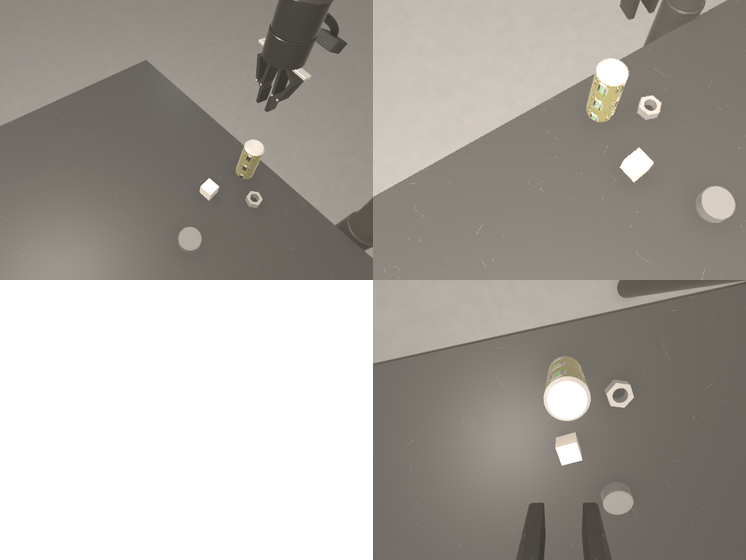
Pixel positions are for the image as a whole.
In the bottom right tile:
The camera sees point (686, 367) at a depth of 40 cm.
distance from the nut @ (623, 398) to the can @ (566, 389) is roughly 17 cm
Measured point to point, the cylinder @ (616, 498) and the cube @ (568, 448) are 14 cm apart.
Point (503, 472) sits deeper in the scene than the nut @ (623, 398), by 7 cm.
From the camera's viewpoint, the farther of the can @ (566, 389) and the cube @ (568, 448) is the cube.
